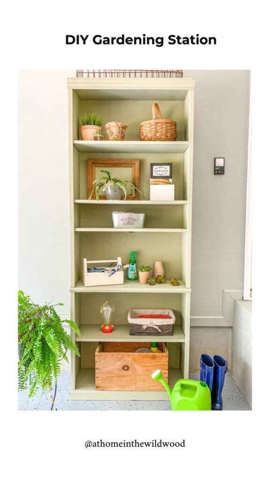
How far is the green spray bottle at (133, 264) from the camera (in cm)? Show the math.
Edges: (132, 251), (132, 280)
True span ≈ 19.9 cm
Span in the image = 280 - 251 = 29 px
Focal length ≈ 300 px
Depth = focal length * true span / span in the image = 300 * 19.9 / 29 = 205.9 cm
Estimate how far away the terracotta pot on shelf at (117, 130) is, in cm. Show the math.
Edges: (104, 126), (127, 126)
True span ≈ 13.5 cm
Span in the image = 127 - 104 = 23 px
Depth = focal length * true span / span in the image = 300 * 13.5 / 23 = 176.1 cm
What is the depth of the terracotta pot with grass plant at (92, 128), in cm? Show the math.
Edges: (91, 113), (91, 140)
True span ≈ 16.9 cm
Span in the image = 140 - 113 = 27 px
Depth = focal length * true span / span in the image = 300 * 16.9 / 27 = 187.8 cm
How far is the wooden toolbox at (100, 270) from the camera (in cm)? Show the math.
Edges: (82, 272), (123, 272)
True span ≈ 25.6 cm
Span in the image = 123 - 82 = 41 px
Depth = focal length * true span / span in the image = 300 * 25.6 / 41 = 187.3 cm
